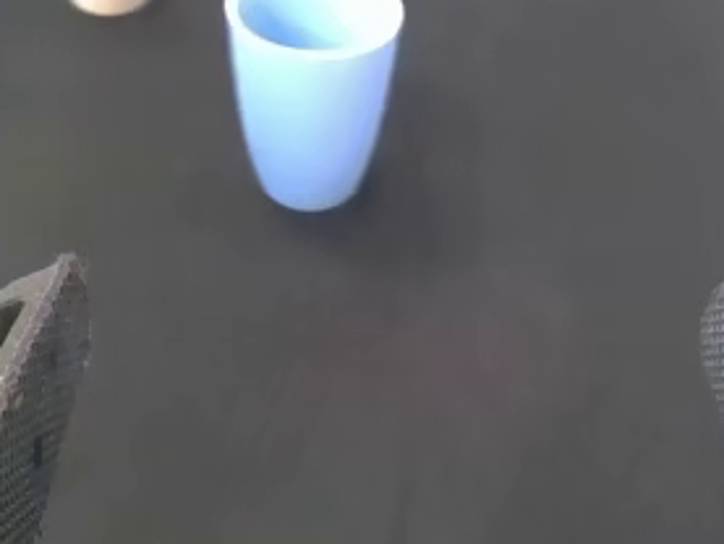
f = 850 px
[request] Guess how far the blue cup at pixel column 312, row 77 is from the lens. Give it in cm. A rough figure will do.
[reply] 37 cm
[request] Give the depth of pixel column 678, row 160 relative to the camera. Give it in cm. A rough figure will do.
[reply] 50 cm
[request] What distance is pixel column 377, row 453 from the camera at, in cm? A rough figure will do.
[reply] 35 cm
[request] Give me the depth of pixel column 231, row 398. Give it in cm. A rough figure will do.
[reply] 37 cm
[request] If I drew a straight line from pixel column 338, row 153 to the blue cup at pixel column 312, row 77, how long would it be, in cm? A rough figure will do.
[reply] 5 cm
[request] For this image, determine the depth of pixel column 131, row 443. Give it in cm. A rough figure will do.
[reply] 35 cm
[request] Camera-to-pixel column 210, row 404 range, in cm? A rough figure will do.
[reply] 36 cm
